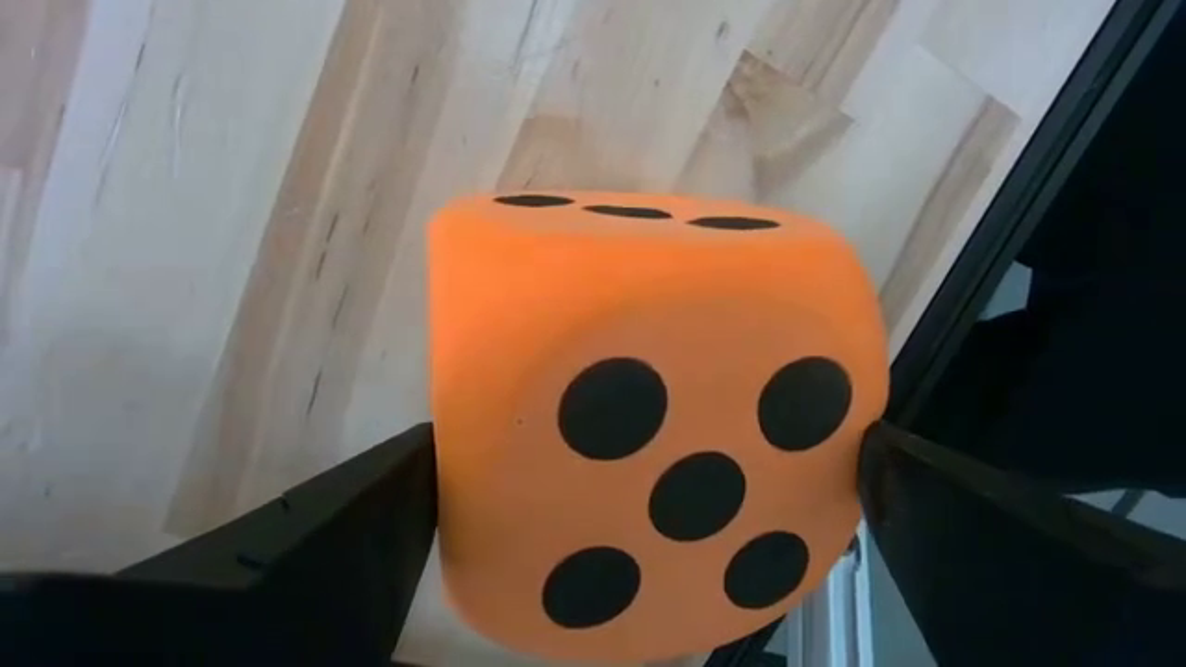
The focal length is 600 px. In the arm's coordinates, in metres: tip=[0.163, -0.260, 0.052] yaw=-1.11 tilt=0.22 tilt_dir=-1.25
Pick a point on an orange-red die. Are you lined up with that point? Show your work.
Orange-red die: pixel (660, 373)
Spot straight below the gripper: (653, 443)
Gap right in the image ≈ -0.004 m
Gap up in the image ≈ 0.021 m
Image right, in the arm's axes = (cos(yaw), sin(yaw)) = (cos(-1.11), sin(-1.11)) = (0.445, -0.896)
Image up, in the arm's axes = (-sin(yaw), cos(yaw)) = (0.896, 0.445)
Move = gap right × image right + gap up × image up = -0.004 × (0.445, -0.896) + 0.021 × (0.896, 0.445) = (0.017, 0.013) m
New position = tip + move = (0.163, -0.260) + (0.017, 0.013) = (0.180, -0.247) m
Length of the move = √(0.017² + 0.013²) = 0.021 m
Lined up (within 0.02 m)? 0.021 ≥ 0.02, so no
